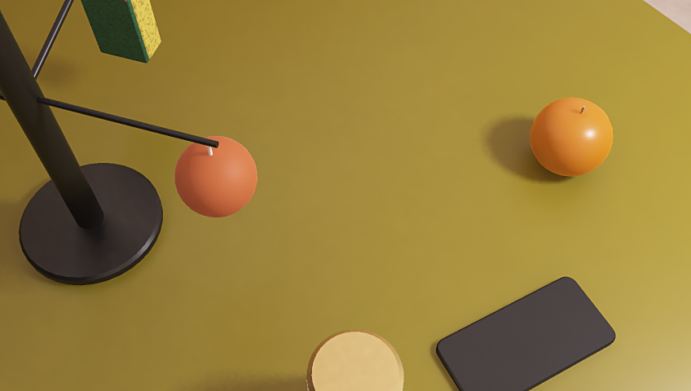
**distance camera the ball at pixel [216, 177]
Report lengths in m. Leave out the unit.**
0.550

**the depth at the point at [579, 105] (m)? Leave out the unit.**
0.733

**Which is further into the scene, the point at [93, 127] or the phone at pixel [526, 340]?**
point at [93, 127]

